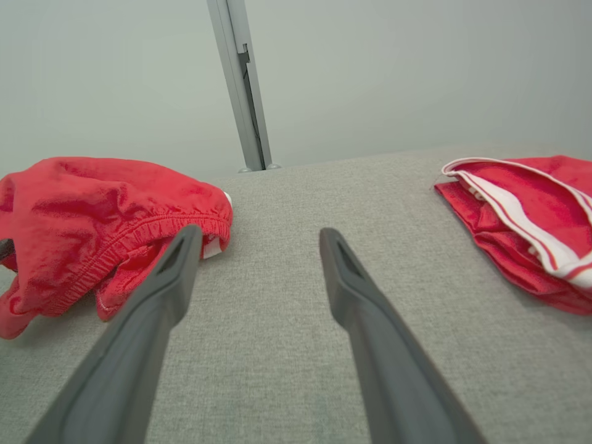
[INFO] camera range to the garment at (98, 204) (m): 0.193
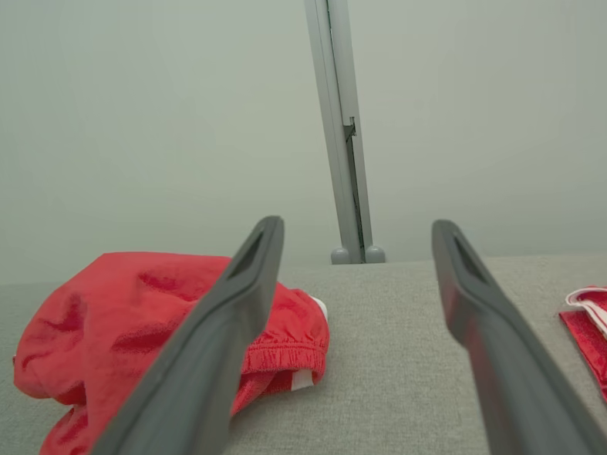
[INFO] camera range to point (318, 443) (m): 0.241
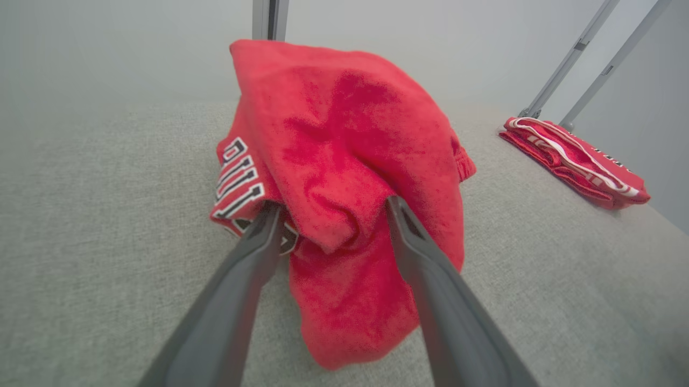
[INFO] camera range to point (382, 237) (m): 0.111
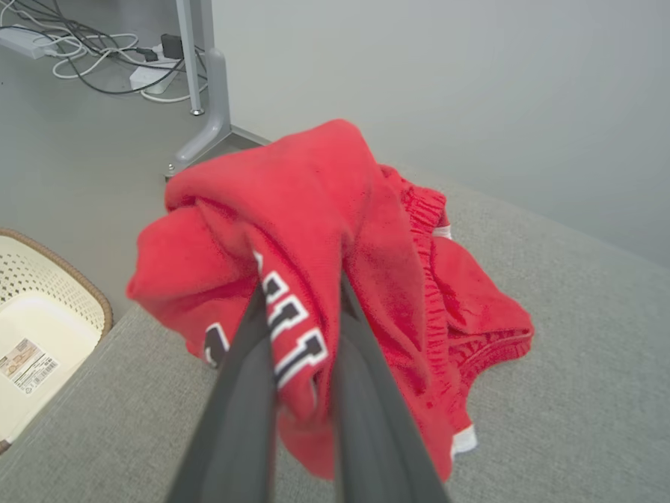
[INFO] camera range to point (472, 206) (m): 0.347
